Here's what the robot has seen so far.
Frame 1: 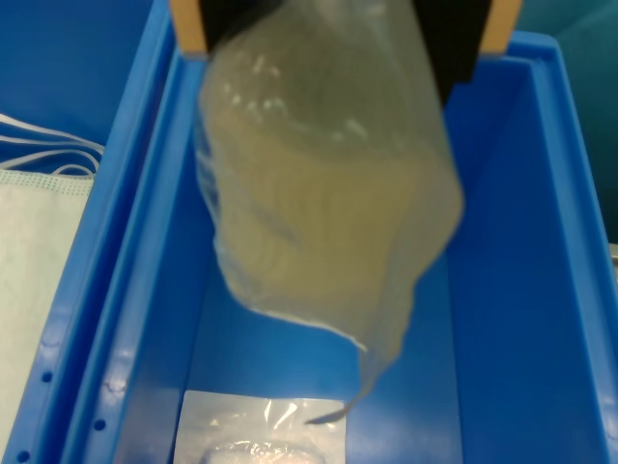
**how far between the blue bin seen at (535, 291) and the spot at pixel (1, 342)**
Straight-line distance, the blue bin seen at (535, 291) to the spot at pixel (1, 342): 10 in.

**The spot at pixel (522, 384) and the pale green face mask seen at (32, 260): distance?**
The direct distance between the spot at pixel (522, 384) and the pale green face mask seen at (32, 260) works out to 10 in.

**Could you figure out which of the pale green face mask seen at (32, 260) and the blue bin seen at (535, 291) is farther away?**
For the pale green face mask seen at (32, 260) versus the blue bin seen at (535, 291), the deeper object is the pale green face mask.

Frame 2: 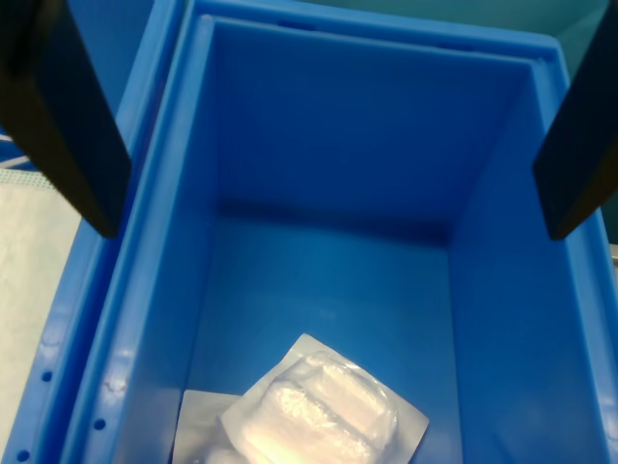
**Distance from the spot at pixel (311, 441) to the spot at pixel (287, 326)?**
In the real scene, the spot at pixel (287, 326) and the spot at pixel (311, 441) are separated by 3 in, point to point.

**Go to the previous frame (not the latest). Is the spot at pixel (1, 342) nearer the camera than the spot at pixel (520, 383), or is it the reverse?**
Between the spot at pixel (1, 342) and the spot at pixel (520, 383), the one closer to the camera is the spot at pixel (520, 383).

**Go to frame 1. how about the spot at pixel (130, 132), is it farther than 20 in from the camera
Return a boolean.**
false

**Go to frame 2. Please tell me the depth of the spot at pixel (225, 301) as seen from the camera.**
The camera is separated from the spot at pixel (225, 301) by 13 in.

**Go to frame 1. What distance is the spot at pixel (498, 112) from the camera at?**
Seen from the camera, the spot at pixel (498, 112) lies at a depth of 11 in.

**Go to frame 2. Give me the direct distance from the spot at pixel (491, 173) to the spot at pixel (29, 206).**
From the spot at pixel (491, 173) to the spot at pixel (29, 206) it is 10 in.

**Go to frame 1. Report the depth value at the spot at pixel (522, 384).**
The distance between the camera and the spot at pixel (522, 384) comes out to 9 in.

